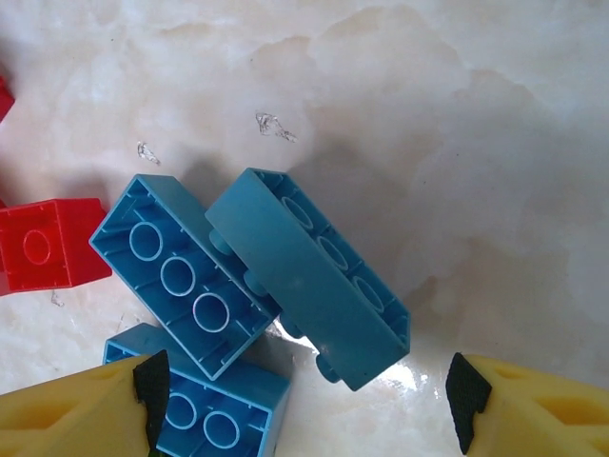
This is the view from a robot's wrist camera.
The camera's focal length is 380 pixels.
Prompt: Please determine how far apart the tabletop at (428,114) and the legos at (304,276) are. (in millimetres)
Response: ~64 millimetres

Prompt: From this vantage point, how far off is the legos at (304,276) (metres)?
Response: ~0.098 metres

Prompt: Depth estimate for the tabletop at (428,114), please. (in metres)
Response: ~0.115 metres

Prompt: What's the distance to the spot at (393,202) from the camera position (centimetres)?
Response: ~12.1 centimetres

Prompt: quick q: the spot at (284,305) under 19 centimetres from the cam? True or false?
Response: true

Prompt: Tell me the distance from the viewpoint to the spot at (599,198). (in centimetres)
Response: ~10.5 centimetres

